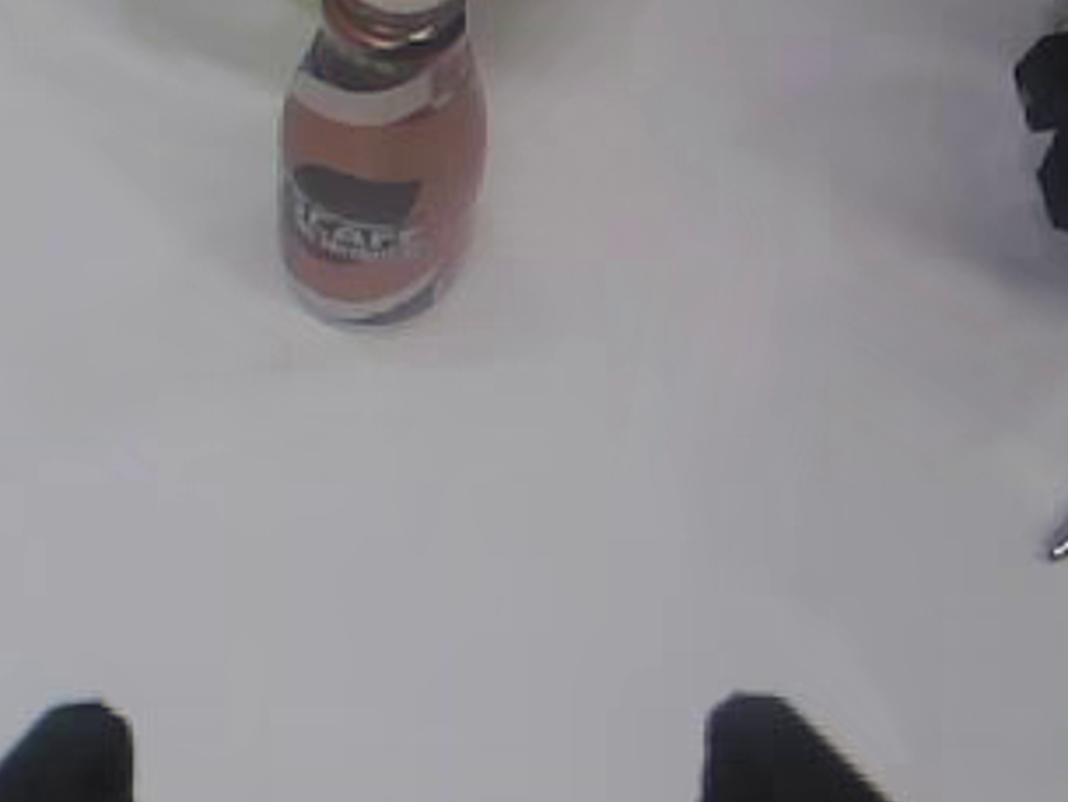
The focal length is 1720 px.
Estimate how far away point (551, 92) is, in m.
0.566
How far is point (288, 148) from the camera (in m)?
0.465
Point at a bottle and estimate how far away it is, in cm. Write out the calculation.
Location: (386, 96)
Endpoints: (292, 92), (481, 92)
Size in pixels = 481 - 292 = 189 px
Actual size: about 4.9 cm
Depth = focal length * actual size / size in pixels = 1720 * 4.9 / 189 = 44.6 cm
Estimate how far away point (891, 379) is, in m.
0.531
